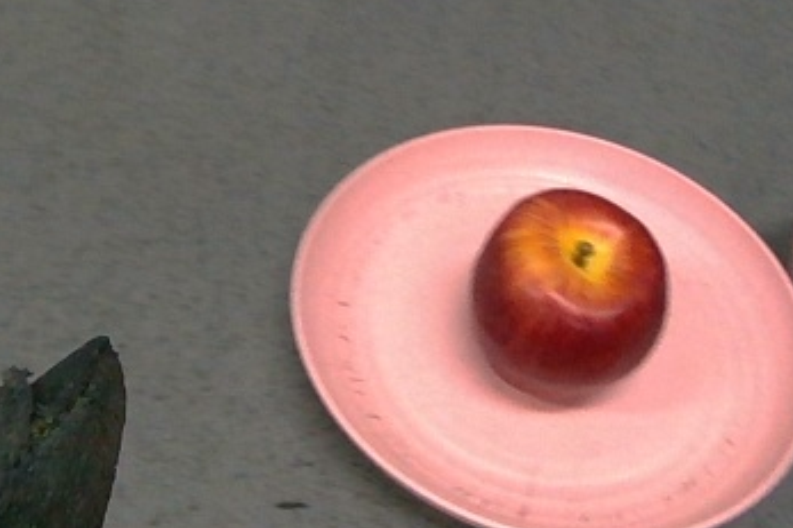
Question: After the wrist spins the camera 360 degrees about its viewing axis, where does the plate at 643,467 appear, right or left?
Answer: right

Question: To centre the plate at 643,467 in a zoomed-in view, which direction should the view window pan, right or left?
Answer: right

